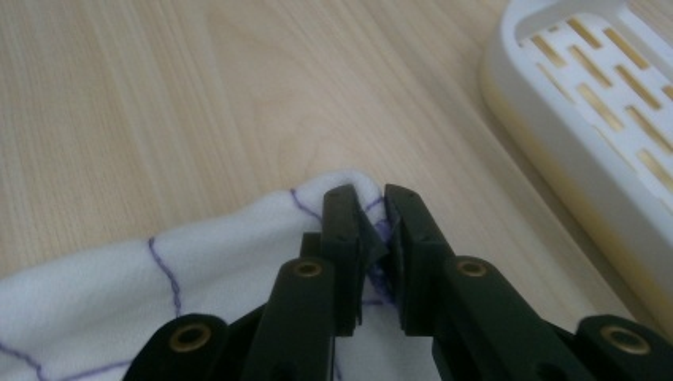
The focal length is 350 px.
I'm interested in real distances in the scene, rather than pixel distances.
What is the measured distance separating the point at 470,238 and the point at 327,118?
0.237ft

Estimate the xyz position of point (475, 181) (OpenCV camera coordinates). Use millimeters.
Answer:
(53, -4, 131)

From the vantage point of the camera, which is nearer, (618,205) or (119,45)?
(618,205)

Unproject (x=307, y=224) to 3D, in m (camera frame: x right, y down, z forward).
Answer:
(-0.008, 0.010, 0.102)

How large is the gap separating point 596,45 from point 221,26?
6.24 inches

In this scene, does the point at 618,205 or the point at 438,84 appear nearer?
the point at 618,205

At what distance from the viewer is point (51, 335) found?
88 millimetres

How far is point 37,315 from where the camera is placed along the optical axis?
0.088 meters

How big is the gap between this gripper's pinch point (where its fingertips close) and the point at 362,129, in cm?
4.3

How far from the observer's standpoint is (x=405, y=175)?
5.22 inches

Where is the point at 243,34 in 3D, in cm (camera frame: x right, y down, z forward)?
(-4.2, -7.2, 15.7)

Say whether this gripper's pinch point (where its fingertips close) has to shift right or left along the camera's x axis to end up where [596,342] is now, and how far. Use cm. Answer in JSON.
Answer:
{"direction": "right", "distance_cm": 3.1}

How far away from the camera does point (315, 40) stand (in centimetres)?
15.5

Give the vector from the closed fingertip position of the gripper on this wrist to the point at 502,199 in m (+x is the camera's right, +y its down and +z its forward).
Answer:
(0.053, -0.005, 0.016)

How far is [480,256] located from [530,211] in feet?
0.086

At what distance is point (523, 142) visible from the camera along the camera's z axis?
0.129 m

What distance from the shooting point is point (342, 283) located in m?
0.075

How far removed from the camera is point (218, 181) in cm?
13.4

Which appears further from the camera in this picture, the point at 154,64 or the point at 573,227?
the point at 154,64

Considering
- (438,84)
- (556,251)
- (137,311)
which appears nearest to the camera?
(137,311)

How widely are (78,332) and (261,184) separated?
0.070 metres

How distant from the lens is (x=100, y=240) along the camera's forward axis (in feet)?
0.421

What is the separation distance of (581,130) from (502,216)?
0.037 meters

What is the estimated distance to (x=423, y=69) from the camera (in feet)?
0.486

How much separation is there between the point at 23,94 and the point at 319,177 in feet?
0.449

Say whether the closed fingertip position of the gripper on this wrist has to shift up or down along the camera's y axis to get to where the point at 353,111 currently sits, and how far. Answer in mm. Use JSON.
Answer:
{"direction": "up", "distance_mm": 41}

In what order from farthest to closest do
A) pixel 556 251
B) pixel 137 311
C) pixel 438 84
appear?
pixel 438 84, pixel 556 251, pixel 137 311
